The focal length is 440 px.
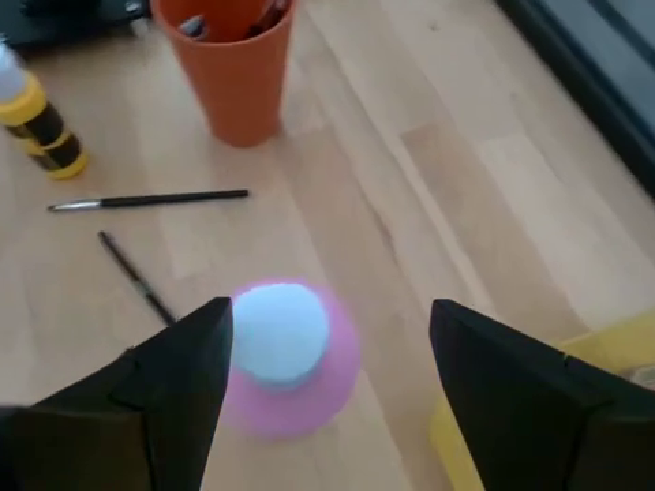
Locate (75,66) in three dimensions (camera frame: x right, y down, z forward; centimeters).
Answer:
(-20.9, -14.9, 35.1)

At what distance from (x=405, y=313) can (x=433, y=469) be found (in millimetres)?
90

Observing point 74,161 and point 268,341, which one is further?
point 74,161

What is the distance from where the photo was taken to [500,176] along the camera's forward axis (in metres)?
0.33

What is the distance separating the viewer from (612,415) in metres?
0.06

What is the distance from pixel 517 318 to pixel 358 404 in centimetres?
11.6

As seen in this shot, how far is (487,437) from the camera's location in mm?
84

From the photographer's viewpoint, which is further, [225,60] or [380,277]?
[380,277]

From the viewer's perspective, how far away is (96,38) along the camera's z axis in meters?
0.36

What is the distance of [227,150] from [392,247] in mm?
141

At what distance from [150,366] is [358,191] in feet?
0.86

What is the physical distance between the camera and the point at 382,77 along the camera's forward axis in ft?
1.20

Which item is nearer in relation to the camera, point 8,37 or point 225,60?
point 225,60

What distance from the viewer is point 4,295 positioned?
27.1 cm

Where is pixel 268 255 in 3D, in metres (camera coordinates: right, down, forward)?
(-0.040, 0.007, 0.295)

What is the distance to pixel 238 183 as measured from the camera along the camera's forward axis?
1.037 ft

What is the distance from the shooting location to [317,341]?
11.2cm

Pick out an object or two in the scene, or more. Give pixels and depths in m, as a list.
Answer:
- round-capped pink bottle [280,358]: 0.111 m
